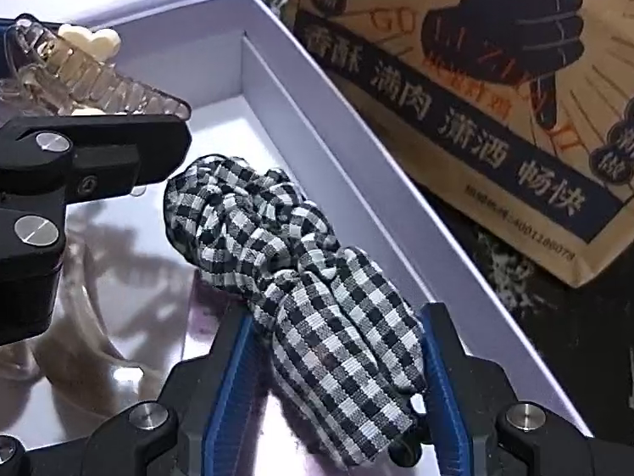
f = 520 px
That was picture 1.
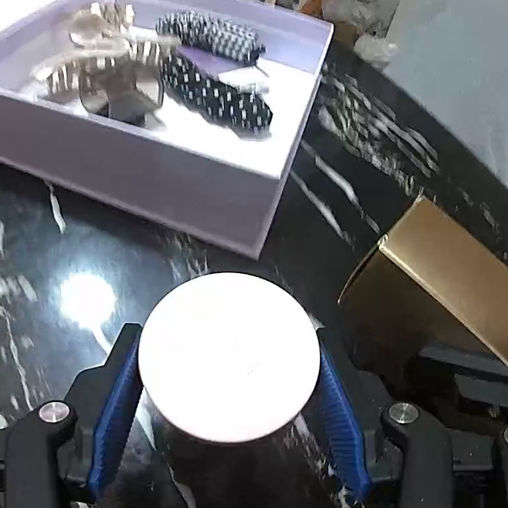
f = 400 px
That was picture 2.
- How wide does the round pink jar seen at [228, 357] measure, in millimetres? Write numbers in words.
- Forty-nine millimetres
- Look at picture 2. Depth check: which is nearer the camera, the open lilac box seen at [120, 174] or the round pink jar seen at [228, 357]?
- The round pink jar
